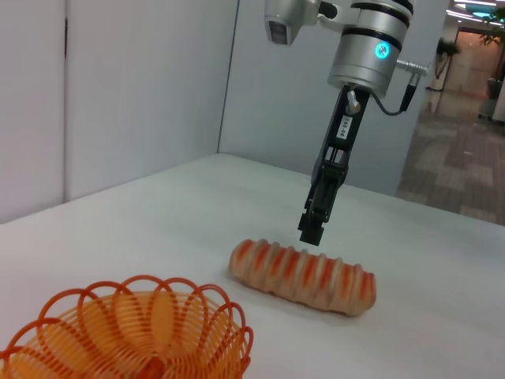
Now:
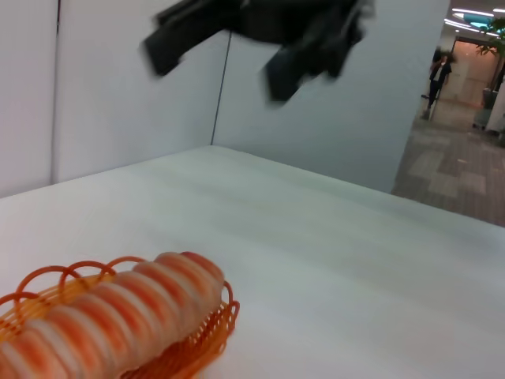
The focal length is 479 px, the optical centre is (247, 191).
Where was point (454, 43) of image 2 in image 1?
[457, 34]
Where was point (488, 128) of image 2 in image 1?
[494, 118]
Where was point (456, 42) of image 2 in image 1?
[459, 32]
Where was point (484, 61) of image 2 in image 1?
[487, 51]
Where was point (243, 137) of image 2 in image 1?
[248, 144]
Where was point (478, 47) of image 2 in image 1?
[481, 37]
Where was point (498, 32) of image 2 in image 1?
[501, 22]
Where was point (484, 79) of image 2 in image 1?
[489, 69]
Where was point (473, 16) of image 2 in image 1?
[475, 6]
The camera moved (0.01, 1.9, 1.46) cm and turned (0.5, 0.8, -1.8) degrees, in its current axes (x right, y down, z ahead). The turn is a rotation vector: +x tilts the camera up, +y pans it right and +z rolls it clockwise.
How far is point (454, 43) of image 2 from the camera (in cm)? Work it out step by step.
Same point in image 1: (457, 34)
Lens distortion: small
With the camera's turn undone = (457, 34) rotated by (-0.5, -0.8, 1.8) degrees = (453, 46)
Parallax in y = 46 − 43 = 3 px, too small to triangulate
Depth by eye ≈ 413.8 cm
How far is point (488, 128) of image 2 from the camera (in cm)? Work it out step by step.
Same point in image 1: (494, 118)
Lens distortion: small
With the camera's turn undone = (494, 118) rotated by (-0.5, -0.8, 1.8) degrees = (487, 130)
Parallax in y = 130 − 128 = 2 px, too small to triangulate
Depth by eye ≈ 427.5 cm
